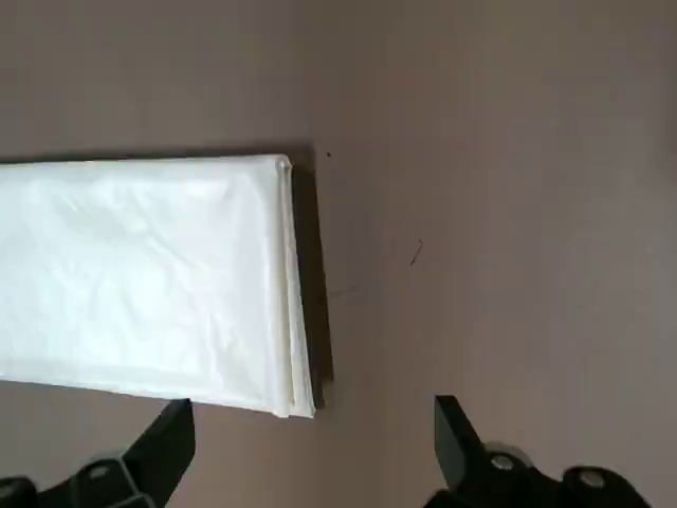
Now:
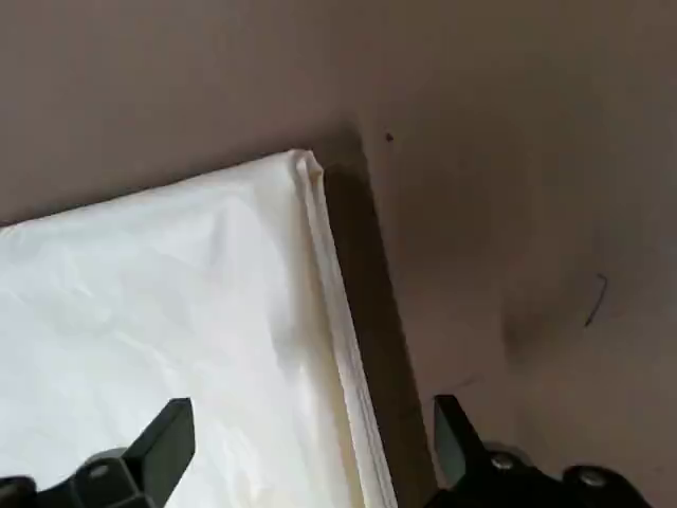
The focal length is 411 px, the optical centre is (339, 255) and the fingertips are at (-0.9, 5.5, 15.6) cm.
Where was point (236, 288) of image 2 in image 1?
[234, 223]
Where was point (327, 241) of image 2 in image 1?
[288, 203]
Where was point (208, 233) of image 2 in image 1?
[223, 190]
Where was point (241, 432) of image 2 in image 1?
[221, 306]
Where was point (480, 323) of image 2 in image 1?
[360, 256]
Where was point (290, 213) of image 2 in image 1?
[271, 186]
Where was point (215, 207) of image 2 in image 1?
[229, 177]
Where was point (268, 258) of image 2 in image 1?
[255, 209]
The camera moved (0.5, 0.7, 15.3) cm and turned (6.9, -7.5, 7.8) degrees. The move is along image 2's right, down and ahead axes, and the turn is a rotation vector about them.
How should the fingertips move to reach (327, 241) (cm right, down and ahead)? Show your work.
Same point in image 1: (288, 203)
Lens distortion: small
Corrected for the turn = (288, 203) rotated by (-6.9, 7.5, -7.8) degrees = (339, 257)
Shift in y = 257 − 241 = 16 px
Pixels from centre = 257 − 255 = 2 px
Depth = (focal length × move down − pixels from centre × move ahead) ÷ shift = (411 × 0.7 − 2 × 15.3) ÷ 16 = (287.7 − 30.6) ÷ 16 = 257.1 ÷ 16 = 16.1 cm
Right of the camera = (x − centre x) × depth ÷ focal length = (327 − 339) × 16.1 ÷ 411 = -0.5 cm
Down from the camera = (y − centre y) × depth ÷ focal length = (241 − 255) × 16.1 ÷ 411 = -0.5 cm
From the fingertips = (right, down, depth) − fingertips = (-0.5, -0.5, 16.1) − (-0.9, 5.5, 15.6) = (0.4, -6.0, 0.5) cm
Between the fingers? no
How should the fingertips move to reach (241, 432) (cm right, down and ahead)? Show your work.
Same point in image 1: (221, 306)
Lens distortion: small
Corrected for the turn = (221, 306) rotated by (-6.9, 7.5, -7.8) degrees = (286, 367)
Shift in y = 367 − 432 = -65 px
Pixels from centre = 367 − 255 = 112 px
Depth = (focal length × move down − pixels from centre × move ahead) ÷ shift = (411 × 0.7 − 112 × 15.3) ÷ (-65) = (287.7 − 1713.6) ÷ (-65) = -1425.9 ÷ (-65) = 21.9 cm
Right of the camera = (x − centre x) × depth ÷ focal length = (241 − 339) × 21.9 ÷ 411 = -5.2 cm
Down from the camera = (y − centre y) × depth ÷ focal length = (432 − 255) × 21.9 ÷ 411 = 9.4 cm
From the fingertips = (right, down, depth) − fingertips = (-5.2, 9.4, 21.9) − (-0.9, 5.5, 15.6) = (-4.3, 3.9, 6.3) cm
Between the fingers? no
